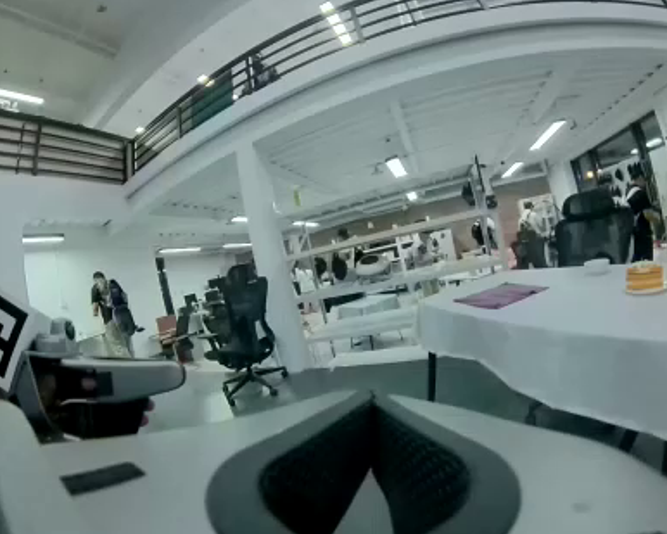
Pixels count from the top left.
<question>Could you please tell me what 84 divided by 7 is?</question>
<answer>It is 12.</answer>
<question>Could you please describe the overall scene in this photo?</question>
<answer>The photo shows a bright, mostly white indoor space with an upper level edged by dark railings. There are black office chairs, white shelving, a table with a white covering, and several people in the background. Part of the gripper fills the bottom of the view.</answer>
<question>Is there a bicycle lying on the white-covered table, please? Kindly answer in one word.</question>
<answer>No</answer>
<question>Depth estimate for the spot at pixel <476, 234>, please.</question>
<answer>2.54 m.</answer>
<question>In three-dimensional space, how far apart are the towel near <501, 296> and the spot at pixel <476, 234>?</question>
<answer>1.91 m.</answer>
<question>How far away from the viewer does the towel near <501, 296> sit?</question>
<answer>0.91 m.</answer>
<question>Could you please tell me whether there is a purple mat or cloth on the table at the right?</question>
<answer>Yes, a purple mat or cloth is lying on the table at the right.</answer>
